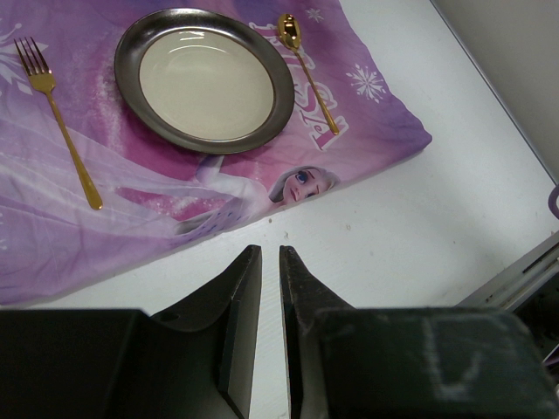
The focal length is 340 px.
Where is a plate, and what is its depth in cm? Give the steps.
Position in the image: (198, 74)
Endpoints: (118, 47), (289, 115)
Apparent span = sqrt((289 - 118)**2 + (115 - 47)**2) = 184 px
Physical span ~ 22.0 cm
Depth = focal length * physical span / apparent span = 340 * 22.0 / 184 = 40.7 cm
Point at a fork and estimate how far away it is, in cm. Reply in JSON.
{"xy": [39, 74], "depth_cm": 37.5}
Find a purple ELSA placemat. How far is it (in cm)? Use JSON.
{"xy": [169, 196], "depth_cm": 37.3}
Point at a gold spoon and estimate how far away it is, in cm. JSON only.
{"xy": [288, 26], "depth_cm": 52.0}
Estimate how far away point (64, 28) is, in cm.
40.7
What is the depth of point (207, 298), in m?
0.087
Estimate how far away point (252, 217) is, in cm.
40.2
